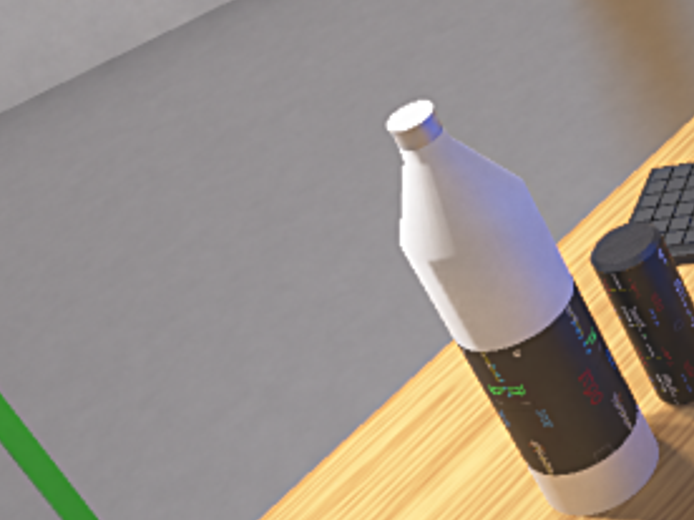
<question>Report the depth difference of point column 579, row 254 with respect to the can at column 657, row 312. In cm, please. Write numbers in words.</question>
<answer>Twenty-seven centimetres.</answer>
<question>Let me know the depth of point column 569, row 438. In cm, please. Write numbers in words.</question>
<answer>One hundred seven centimetres.</answer>
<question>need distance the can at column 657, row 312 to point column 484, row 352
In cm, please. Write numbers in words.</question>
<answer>Fourteen centimetres.</answer>
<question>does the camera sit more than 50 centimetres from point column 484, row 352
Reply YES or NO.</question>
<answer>YES.</answer>
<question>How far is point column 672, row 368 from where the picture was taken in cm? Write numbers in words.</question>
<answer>One hundred thirteen centimetres.</answer>
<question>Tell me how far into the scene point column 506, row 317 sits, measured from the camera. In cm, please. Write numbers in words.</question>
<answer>One hundred two centimetres.</answer>
